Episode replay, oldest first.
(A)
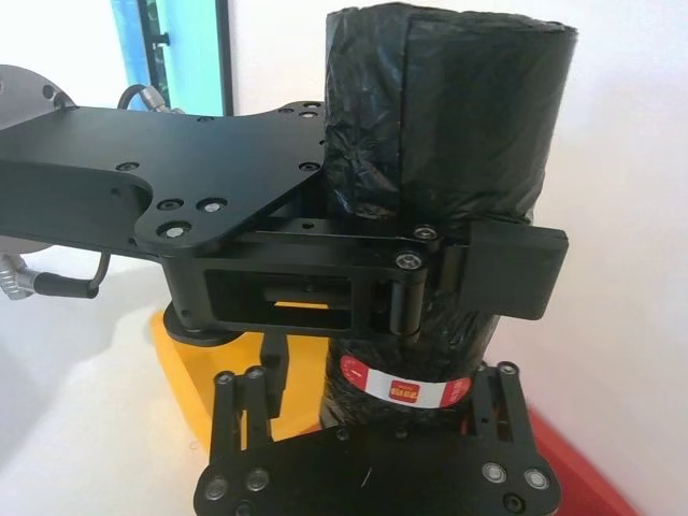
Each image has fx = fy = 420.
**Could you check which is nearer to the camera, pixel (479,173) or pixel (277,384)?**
Pixel (479,173)

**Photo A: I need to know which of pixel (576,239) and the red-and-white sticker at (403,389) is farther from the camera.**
Pixel (576,239)

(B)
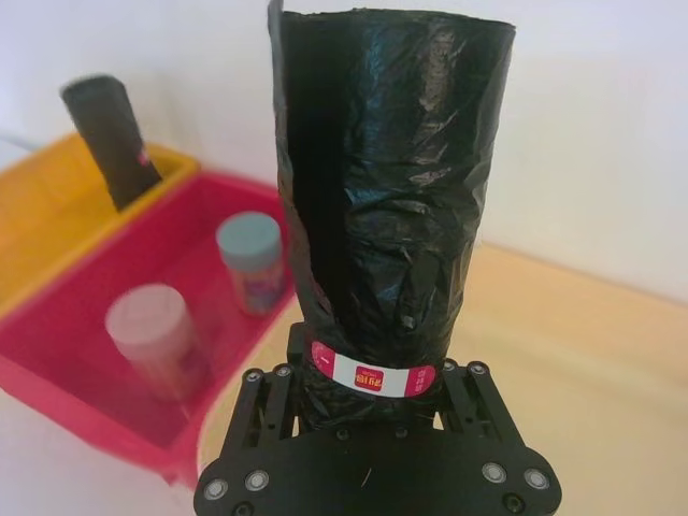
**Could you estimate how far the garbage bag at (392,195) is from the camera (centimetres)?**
Roughly 8.5 cm

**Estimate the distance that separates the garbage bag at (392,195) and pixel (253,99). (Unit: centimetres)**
Roughly 31.6 cm

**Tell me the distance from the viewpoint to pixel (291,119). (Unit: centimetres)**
Roughly 8.5 cm

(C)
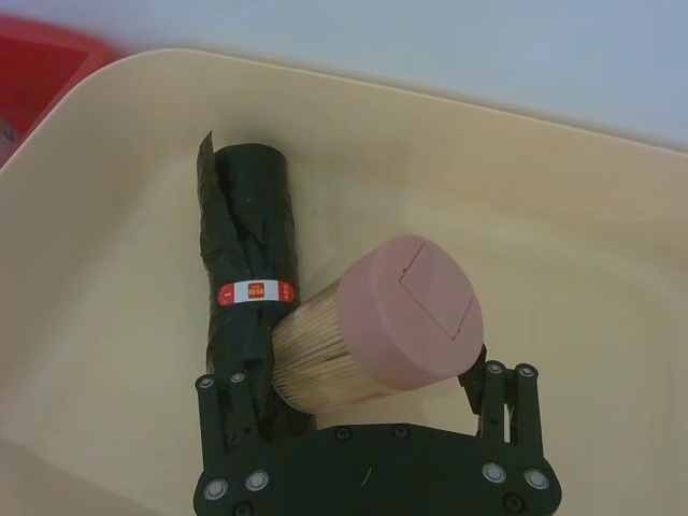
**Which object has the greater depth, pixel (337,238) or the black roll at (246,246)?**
Pixel (337,238)

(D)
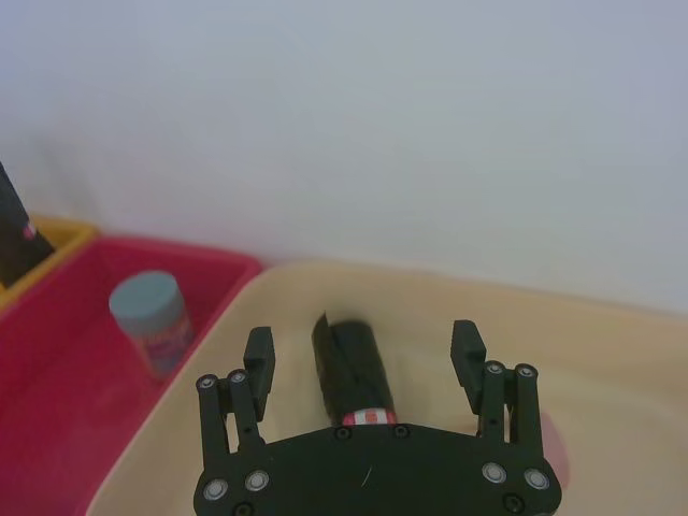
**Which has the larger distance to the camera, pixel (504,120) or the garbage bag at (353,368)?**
The garbage bag at (353,368)

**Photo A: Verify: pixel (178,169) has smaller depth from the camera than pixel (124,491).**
Yes

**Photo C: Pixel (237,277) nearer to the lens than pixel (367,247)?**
Yes

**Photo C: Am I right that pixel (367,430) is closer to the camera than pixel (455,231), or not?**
Yes

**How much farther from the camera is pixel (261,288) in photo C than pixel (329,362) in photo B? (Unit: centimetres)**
8.3 cm

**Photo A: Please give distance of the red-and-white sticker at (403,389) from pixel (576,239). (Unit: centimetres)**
Roughly 22.8 cm

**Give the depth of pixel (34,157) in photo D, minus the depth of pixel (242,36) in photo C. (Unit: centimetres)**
17.5 cm

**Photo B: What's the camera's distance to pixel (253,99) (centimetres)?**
Roughly 36.2 cm

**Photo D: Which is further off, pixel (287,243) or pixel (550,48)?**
Pixel (287,243)

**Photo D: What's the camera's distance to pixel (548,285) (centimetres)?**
Roughly 30.4 cm

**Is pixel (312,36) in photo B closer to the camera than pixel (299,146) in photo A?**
Yes

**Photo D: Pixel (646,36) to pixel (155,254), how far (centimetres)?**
Roughly 38.0 cm

